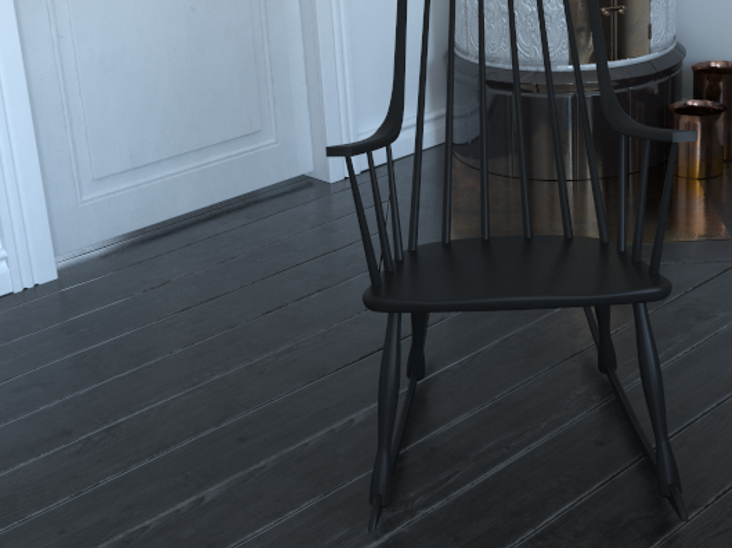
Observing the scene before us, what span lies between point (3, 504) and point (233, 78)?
1.60 metres

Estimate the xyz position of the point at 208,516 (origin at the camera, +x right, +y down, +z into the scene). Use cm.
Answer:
(-27, 42, 220)

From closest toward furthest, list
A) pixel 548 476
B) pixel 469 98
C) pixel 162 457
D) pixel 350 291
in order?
pixel 548 476, pixel 162 457, pixel 350 291, pixel 469 98

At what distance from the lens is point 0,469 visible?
239cm

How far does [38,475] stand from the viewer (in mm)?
2365

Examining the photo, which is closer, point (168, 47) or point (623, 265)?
point (623, 265)

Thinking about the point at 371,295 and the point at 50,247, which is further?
the point at 50,247

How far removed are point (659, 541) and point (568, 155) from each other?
1773mm

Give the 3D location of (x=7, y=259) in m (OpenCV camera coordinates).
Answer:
(-0.90, -0.04, 3.13)

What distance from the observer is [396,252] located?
2286mm

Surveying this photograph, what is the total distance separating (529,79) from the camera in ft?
11.6

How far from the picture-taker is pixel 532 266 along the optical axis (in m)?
2.17

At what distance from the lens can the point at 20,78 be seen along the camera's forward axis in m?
3.01

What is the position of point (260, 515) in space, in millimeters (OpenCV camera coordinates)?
(-182, 418, 2187)

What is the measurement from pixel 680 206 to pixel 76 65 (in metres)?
1.69

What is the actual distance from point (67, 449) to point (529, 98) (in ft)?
5.81

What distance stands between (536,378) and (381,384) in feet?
1.88

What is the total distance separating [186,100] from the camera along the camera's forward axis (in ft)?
11.3

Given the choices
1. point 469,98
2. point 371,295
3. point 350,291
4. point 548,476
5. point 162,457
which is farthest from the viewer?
point 469,98

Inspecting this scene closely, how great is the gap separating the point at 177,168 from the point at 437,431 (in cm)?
142

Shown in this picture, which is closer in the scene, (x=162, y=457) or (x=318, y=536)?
(x=318, y=536)

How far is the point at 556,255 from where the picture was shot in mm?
2257

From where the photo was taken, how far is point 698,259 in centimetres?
305
